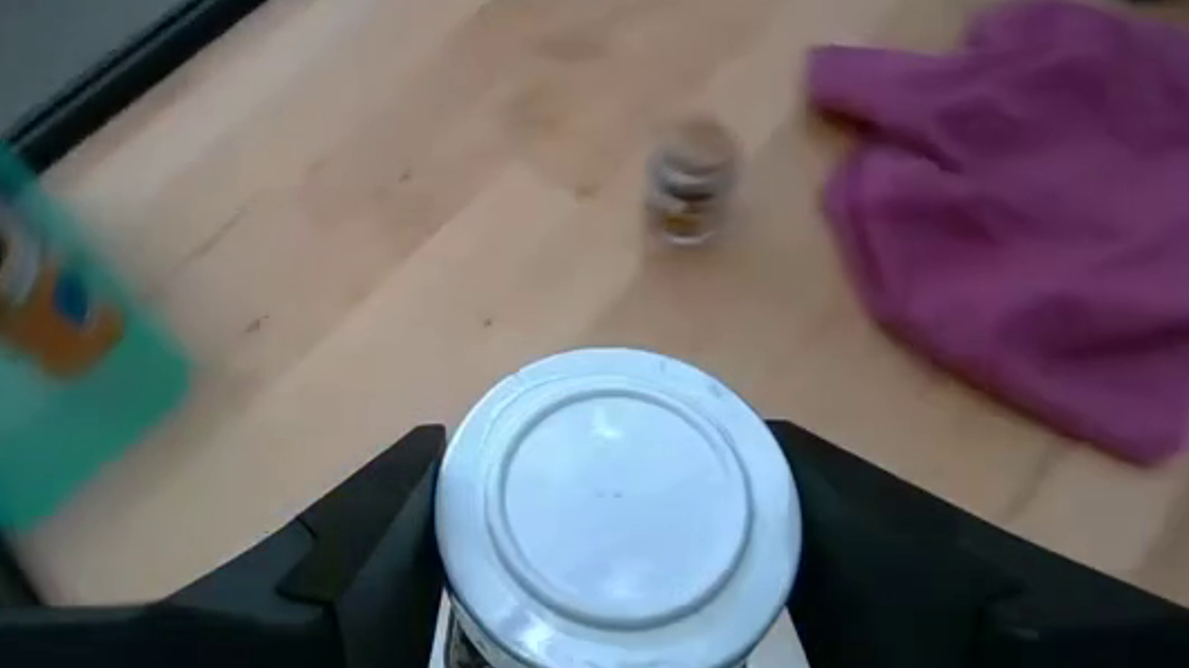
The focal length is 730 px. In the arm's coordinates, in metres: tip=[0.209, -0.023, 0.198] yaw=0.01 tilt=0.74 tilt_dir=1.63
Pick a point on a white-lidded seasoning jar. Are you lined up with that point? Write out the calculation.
White-lidded seasoning jar: pixel (619, 518)
Spot straight below the gripper: (592, 461)
Error right in the picture ~ 0.002 m
Error up in the picture ~ -0.012 m
Picture right, in the arm's axes = (cos(yaw), sin(yaw)) = (cos(0.01), sin(0.01)) = (1.000, 0.010)
Picture up, in the arm's axes = (-sin(yaw), cos(yaw)) = (-0.010, 1.000)
Move = error right * picture right + error up * picture up = 0.002 * (1.000, 0.010) + (-0.012) * (-0.010, 1.000) = (0.002, -0.012) m
New position = tip + move = (0.209, -0.023) + (0.002, -0.012) = (0.211, -0.035) m
Length of the move = sqrt(0.002**2 + (-0.012)**2) = 0.012 m
Lined up (within 0.02 m)? 0.012 < 0.02, so yes
